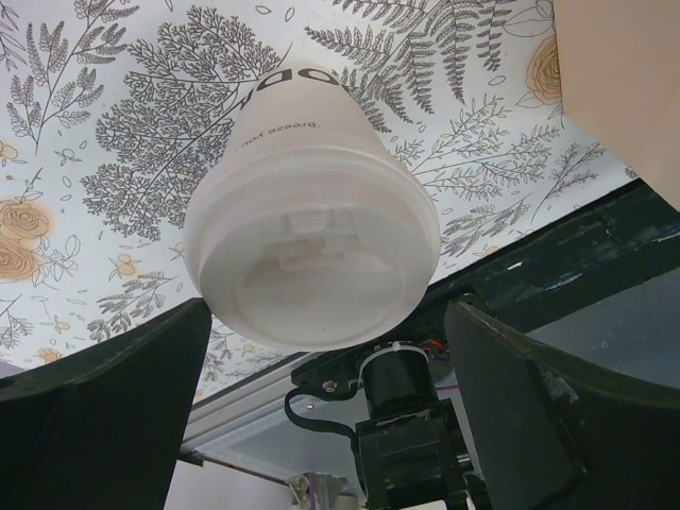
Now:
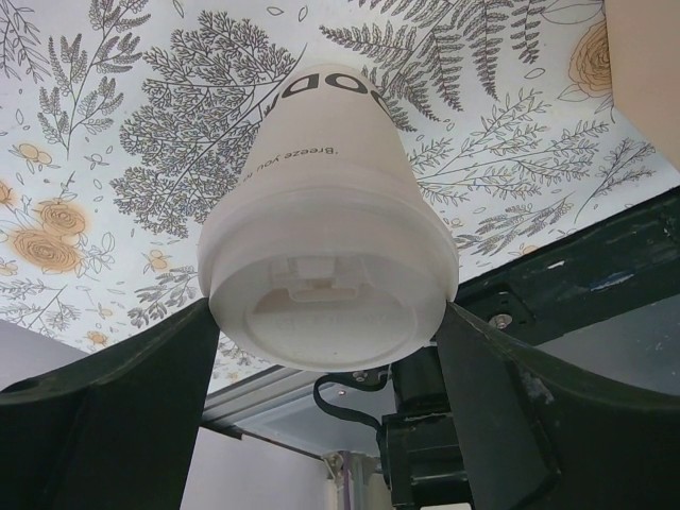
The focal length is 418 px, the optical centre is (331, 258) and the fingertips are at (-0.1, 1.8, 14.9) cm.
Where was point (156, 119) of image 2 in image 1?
[136, 113]
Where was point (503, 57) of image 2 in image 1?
[469, 65]
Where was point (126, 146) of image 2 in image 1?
[102, 141]
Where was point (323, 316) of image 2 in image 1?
[312, 287]
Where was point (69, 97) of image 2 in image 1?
[44, 87]
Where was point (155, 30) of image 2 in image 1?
[142, 22]
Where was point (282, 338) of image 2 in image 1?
[270, 315]
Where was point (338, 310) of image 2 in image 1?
[327, 280]
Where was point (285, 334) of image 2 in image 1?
[274, 310]
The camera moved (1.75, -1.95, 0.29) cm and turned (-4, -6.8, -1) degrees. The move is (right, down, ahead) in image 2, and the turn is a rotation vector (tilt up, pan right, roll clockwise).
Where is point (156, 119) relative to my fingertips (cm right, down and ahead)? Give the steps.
In image 1: (136, 113)
Lens distortion: small
Without the rotation = (136, 113) rotated by (4, 6.8, 1) degrees = (192, 84)
Parallax in x = 192 - 156 = 36 px
Pixels from centre = 192 - 331 = -139 px
Depth = (focal length · move right - pixels from centre · move ahead) / parallax = (418 · 1.75 - (-139) · 0.29) / 36 = (731.5 - (-40.31)) / 36 = 771.81 / 36 = 21.4 cm
Right of the camera = (x - centre x) · depth / focal length = (156 - 331) · 21.4 / 418 = -9.0 cm
Down from the camera = (y - centre y) · depth / focal length = (119 - 258) · 21.4 / 418 = -7.1 cm
Offset = (right, down, depth) - fingertips = (-9.0, -7.1, 21.4) - (-0.1, 1.8, 14.9) = (-8.9, -8.9, 6.5) cm
Between the fingers? no
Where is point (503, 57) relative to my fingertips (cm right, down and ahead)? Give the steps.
In image 1: (469, 65)
Lens distortion: small
Without the rotation = (469, 65) rotated by (4, 6.8, 1) degrees = (537, 21)
Parallax in y = 21 - 57 = -36 px
Pixels from centre = 21 - 258 = -237 px
Depth = (focal length · move down - pixels from centre · move ahead) / parallax = (418 · (-1.95) - (-237) · 0.29) / (-36) = (-815.1 - (-68.73)) / (-36) = -746.37 / (-36) = 20.7 cm
Right of the camera ≈ 8.6 cm
Down from the camera ≈ -10.1 cm
Offset = (right, down, depth) - fingertips = (8.6, -10.1, 20.7) - (-0.1, 1.8, 14.9) = (8.7, -11.9, 5.8) cm
Between the fingers? no
